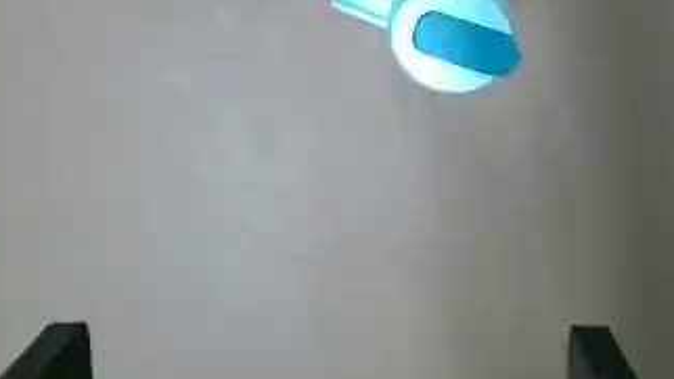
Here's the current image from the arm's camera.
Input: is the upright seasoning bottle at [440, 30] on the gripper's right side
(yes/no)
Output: yes
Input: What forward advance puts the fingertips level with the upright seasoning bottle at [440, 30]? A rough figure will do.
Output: Around 25 centimetres forward.
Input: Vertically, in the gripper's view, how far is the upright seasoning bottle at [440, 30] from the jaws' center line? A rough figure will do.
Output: Nudge it 4 centimetres up.
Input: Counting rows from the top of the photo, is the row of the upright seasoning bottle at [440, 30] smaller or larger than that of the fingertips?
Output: The row number is smaller for the upright seasoning bottle at [440, 30].
